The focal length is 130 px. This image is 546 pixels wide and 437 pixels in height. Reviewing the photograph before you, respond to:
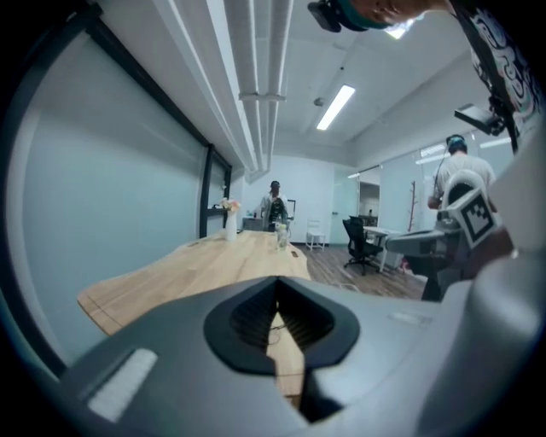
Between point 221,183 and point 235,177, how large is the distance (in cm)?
34.6

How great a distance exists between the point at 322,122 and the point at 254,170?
6.658 feet

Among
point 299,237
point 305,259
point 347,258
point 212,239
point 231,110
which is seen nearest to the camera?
point 305,259

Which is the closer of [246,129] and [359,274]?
[246,129]

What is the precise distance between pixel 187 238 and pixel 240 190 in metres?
1.416

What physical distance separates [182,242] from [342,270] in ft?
8.130

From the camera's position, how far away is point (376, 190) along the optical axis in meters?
2.904

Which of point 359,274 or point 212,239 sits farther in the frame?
point 359,274

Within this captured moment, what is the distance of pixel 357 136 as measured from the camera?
3.343m

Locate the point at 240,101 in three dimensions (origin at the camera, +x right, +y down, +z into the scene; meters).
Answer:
(-0.361, -1.184, 1.097)

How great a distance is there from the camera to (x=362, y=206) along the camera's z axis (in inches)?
137.40

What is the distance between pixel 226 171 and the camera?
7.677 ft

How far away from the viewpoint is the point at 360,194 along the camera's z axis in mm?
3572

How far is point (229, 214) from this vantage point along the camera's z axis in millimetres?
999

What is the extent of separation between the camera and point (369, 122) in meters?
2.483

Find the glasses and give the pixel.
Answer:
(275, 332)

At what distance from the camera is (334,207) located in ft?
11.580

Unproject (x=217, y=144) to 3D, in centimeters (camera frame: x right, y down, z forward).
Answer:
(-73.5, -89.6, 149.5)
